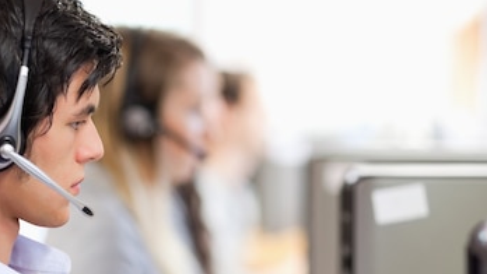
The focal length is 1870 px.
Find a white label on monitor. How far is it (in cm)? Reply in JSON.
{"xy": [400, 204], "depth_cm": 237.2}
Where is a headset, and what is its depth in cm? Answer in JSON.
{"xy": [9, 126], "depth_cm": 185.0}
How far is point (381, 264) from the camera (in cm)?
238.4
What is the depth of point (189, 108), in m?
3.00
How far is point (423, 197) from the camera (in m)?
2.37
